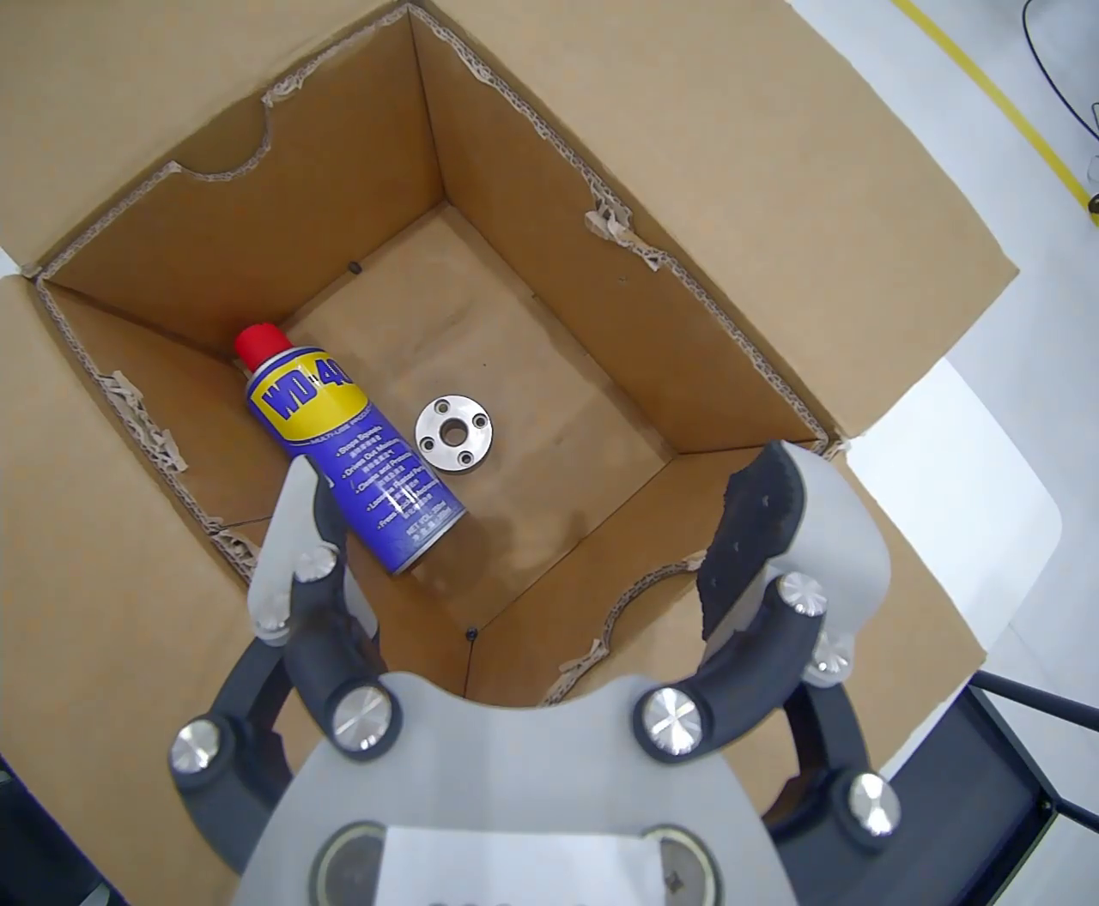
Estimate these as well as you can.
> Which would survive longer if the image were gradually cropped from the left: the red cap near [261, 341] or the round metal flange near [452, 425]?
the round metal flange
> Numbering the items starting from the image's left edge, which gets number 1, the round metal flange or the red cap near [261, 341]?
the red cap
